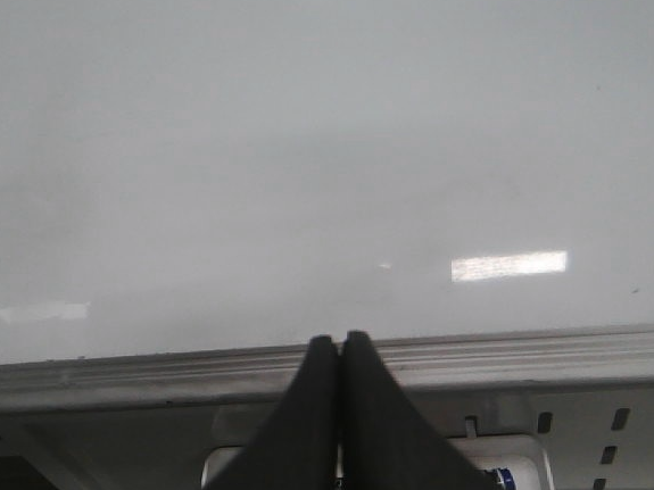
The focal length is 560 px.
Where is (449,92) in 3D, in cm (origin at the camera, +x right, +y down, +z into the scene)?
(4.4, -5.5, 19.7)

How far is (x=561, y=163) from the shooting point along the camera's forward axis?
0.19 m

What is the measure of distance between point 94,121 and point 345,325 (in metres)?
0.13

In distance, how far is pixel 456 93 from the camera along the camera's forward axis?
0.20 metres

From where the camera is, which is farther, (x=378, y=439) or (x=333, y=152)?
(x=333, y=152)

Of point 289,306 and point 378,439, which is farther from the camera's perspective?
point 289,306

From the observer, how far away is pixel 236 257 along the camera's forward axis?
21.6 cm

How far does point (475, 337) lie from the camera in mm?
201

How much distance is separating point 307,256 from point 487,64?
9.5 centimetres

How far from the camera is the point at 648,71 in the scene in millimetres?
185

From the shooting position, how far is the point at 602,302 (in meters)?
0.19

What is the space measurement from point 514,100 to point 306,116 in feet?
0.25

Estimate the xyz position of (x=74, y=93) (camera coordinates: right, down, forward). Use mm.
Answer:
(-100, -60, 223)

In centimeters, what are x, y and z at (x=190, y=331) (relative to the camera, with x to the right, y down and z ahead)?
(-5.3, 3.4, 22.1)

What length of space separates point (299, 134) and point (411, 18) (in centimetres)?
5.8

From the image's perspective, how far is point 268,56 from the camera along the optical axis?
8.18 inches

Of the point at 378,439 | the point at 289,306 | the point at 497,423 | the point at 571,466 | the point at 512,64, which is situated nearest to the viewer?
the point at 378,439

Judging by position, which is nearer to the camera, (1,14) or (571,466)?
(1,14)

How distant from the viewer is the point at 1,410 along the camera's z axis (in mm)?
232

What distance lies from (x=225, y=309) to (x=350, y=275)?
51mm

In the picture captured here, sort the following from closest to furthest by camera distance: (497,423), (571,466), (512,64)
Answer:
(512,64)
(497,423)
(571,466)

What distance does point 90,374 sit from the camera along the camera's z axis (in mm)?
227

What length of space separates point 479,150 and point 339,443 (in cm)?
13.7
